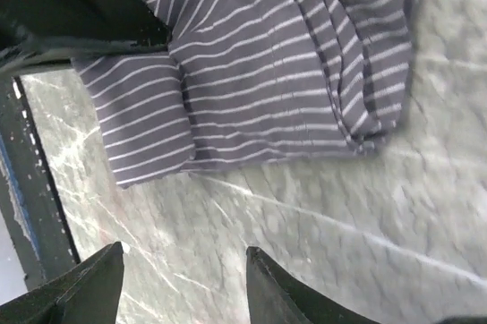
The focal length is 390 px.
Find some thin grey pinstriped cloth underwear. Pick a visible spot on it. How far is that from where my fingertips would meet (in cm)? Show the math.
Where the fingertips would meet: at (181, 254), depth ≈ 14.9 cm
Thin grey pinstriped cloth underwear: at (272, 86), depth ≈ 16.3 cm
Forward = object depth - fingertip depth = 16.3 - 14.9 = 1.4 cm
Right of the fingertips ≈ 3.8 cm
Down from the fingertips ≈ -6.9 cm
Straight-line distance = √(forward² + right² + down²) = √(1.4² + 3.8² + (-6.9)²) = 8.0 cm
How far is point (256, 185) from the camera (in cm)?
20.0
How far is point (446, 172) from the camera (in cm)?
14.3
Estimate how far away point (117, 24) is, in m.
0.169
